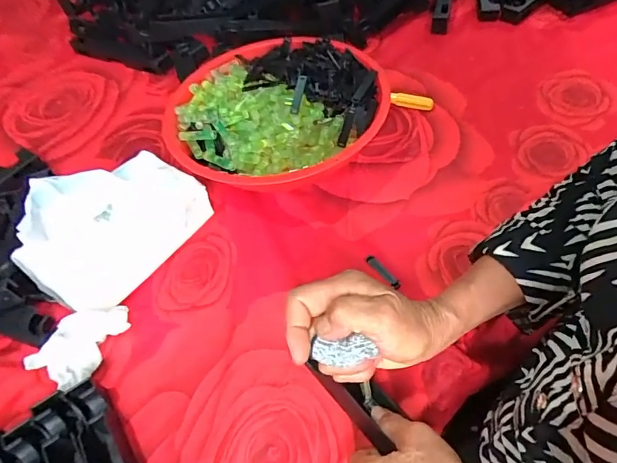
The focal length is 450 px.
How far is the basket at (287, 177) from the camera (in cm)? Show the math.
Edges: (163, 113), (388, 113)
Physical size: about 26.9 cm
Size in pixels = 388 - 163 = 225 px
Distance = focal length * physical size / size in pixels = 450 * 26.9 / 225 = 53.8 cm
